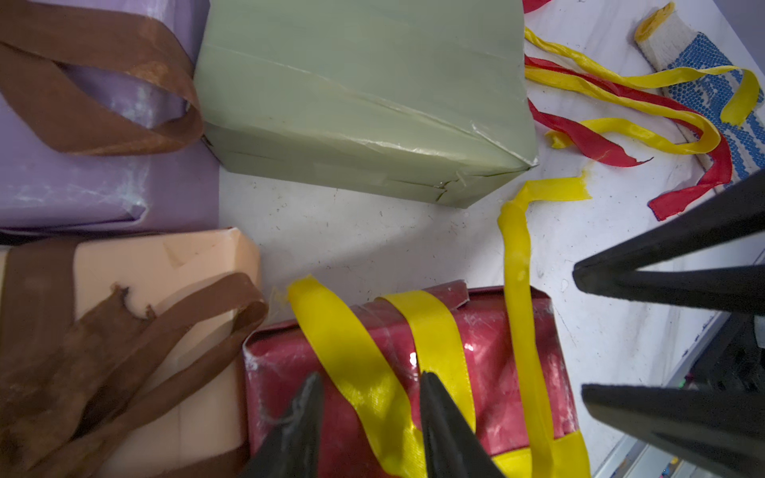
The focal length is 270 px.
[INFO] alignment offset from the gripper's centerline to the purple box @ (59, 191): left by 105 mm / up by 60 mm
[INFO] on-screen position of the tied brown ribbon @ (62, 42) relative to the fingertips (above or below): above
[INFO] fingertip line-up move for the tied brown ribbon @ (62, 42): left by 106 mm / up by 102 mm
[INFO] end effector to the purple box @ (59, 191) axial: 24 mm
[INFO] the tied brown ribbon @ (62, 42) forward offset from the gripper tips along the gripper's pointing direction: 46 mm
